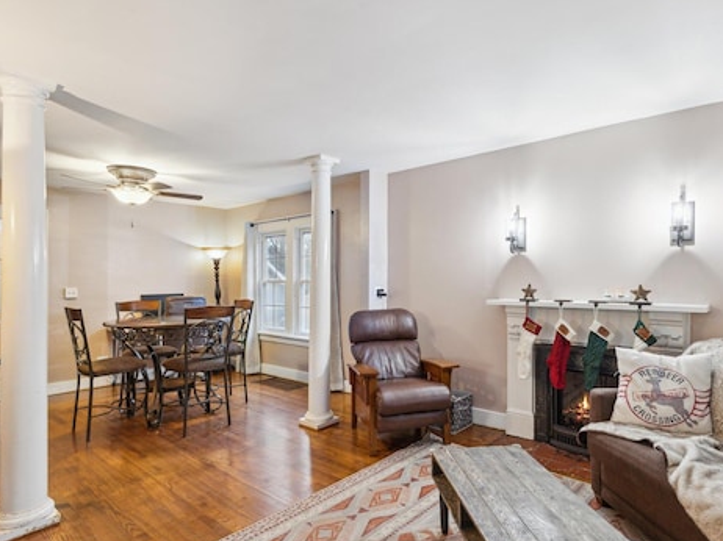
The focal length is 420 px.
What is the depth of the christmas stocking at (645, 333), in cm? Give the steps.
Edge pixels: (639, 318), (639, 349)
Actual size ≈ 21.8 cm
Size in the image = 349 - 318 = 31 px
Distance = focal length * actual size / size in the image = 420 * 21.8 / 31 = 295.4 cm
